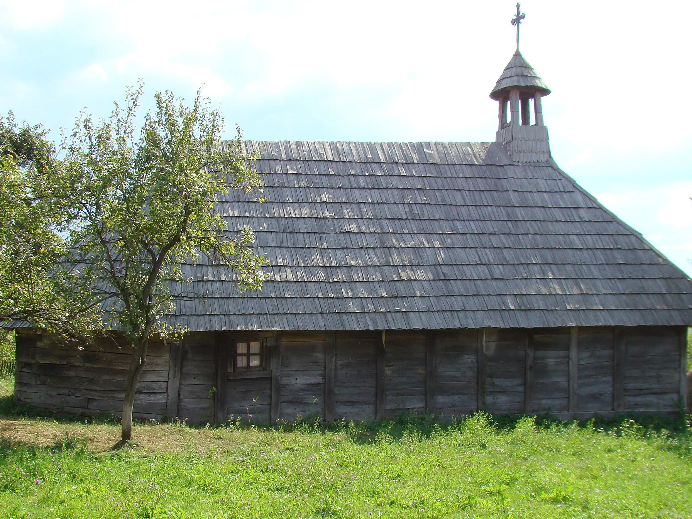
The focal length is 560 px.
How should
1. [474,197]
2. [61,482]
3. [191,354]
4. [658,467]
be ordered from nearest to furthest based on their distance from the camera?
[61,482] → [658,467] → [191,354] → [474,197]

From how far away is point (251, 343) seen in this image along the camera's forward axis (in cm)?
1058

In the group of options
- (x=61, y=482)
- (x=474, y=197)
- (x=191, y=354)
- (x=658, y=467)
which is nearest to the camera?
(x=61, y=482)

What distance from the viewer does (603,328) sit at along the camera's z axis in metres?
11.7

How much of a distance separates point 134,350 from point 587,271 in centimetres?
917

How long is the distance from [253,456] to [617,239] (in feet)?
31.1

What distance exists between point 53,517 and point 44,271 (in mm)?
3702

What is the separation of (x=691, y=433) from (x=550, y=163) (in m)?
7.07

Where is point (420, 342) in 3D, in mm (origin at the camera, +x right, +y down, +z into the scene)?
(1459, 1631, 11057)

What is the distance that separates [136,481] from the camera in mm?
6830

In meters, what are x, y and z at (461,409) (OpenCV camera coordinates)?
(2.28, 2.95, 11.06)

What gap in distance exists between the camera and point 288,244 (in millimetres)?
11355

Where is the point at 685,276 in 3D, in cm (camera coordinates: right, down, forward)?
(740, 37, 1218)

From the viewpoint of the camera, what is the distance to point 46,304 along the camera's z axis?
815 cm

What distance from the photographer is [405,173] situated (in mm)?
13386

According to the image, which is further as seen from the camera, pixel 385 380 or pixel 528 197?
pixel 528 197

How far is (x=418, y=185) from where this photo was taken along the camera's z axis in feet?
43.3

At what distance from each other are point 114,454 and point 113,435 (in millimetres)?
1143

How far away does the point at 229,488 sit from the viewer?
269 inches

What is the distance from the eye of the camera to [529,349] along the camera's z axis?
11365 millimetres

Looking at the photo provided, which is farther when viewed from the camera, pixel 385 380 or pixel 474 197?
pixel 474 197

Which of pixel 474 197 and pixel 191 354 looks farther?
pixel 474 197

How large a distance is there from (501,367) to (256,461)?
5.58 m
